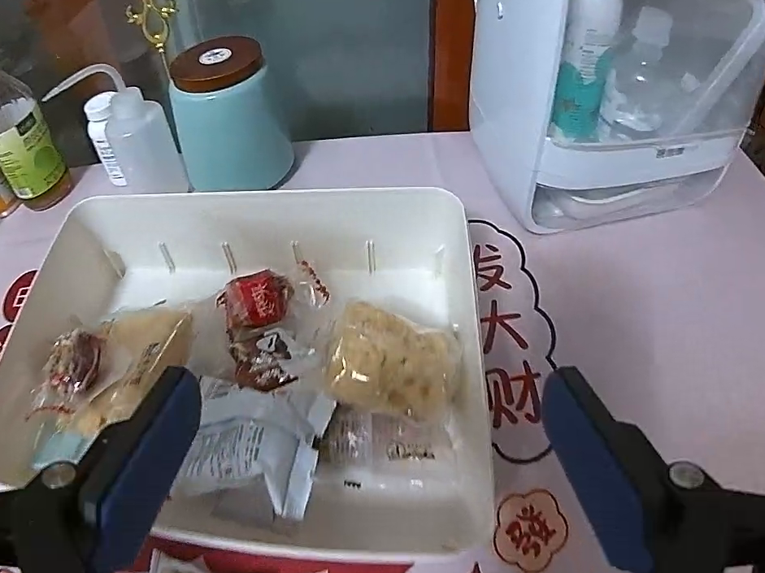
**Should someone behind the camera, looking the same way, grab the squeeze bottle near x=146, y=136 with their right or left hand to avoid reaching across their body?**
left

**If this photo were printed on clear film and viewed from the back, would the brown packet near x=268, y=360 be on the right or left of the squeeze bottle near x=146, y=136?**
left

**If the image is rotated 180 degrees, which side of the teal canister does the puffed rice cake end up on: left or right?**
left

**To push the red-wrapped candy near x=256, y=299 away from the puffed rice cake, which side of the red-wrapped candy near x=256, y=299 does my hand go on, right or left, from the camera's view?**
right

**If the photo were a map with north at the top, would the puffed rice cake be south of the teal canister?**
yes

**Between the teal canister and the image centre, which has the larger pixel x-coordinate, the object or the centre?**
the centre

